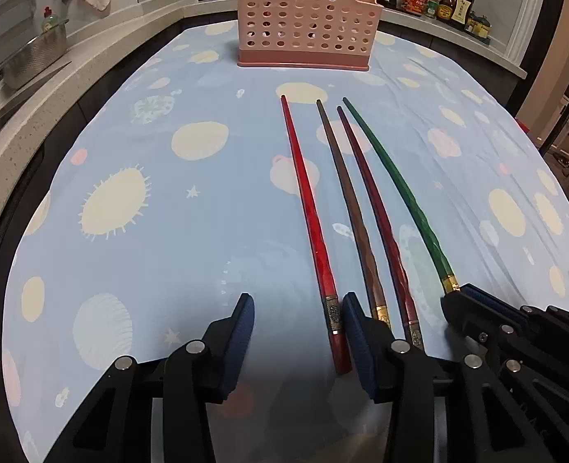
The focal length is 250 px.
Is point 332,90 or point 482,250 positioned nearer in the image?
point 482,250

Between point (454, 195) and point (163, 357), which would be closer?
point (163, 357)

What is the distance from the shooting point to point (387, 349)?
0.074 m

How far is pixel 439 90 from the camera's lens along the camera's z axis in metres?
0.284

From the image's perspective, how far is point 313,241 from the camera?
0.145 m

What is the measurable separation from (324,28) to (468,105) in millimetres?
243

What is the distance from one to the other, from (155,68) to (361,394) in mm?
441

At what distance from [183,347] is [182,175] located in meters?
0.129

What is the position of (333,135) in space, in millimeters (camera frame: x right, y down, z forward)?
(40, -79, 196)

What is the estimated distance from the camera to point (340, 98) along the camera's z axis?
0.234 metres

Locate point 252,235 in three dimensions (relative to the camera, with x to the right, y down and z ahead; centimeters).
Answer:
(-1.8, 0.2, 14.6)

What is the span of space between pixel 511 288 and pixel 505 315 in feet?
0.238

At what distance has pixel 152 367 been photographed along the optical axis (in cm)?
7.3

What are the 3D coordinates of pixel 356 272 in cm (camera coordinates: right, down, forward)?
(4.0, 2.2, 13.5)

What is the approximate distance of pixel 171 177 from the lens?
0.552 ft

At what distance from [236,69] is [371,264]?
0.930 ft

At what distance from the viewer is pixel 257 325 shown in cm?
11.9

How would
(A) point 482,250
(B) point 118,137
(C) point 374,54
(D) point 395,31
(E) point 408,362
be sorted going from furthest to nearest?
(D) point 395,31, (C) point 374,54, (B) point 118,137, (A) point 482,250, (E) point 408,362

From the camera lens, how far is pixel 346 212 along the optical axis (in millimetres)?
156

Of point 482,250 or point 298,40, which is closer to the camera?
point 482,250

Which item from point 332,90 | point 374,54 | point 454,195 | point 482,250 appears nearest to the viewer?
point 482,250

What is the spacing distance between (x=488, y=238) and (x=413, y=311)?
0.329ft

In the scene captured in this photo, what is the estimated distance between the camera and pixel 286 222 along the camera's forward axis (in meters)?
0.151
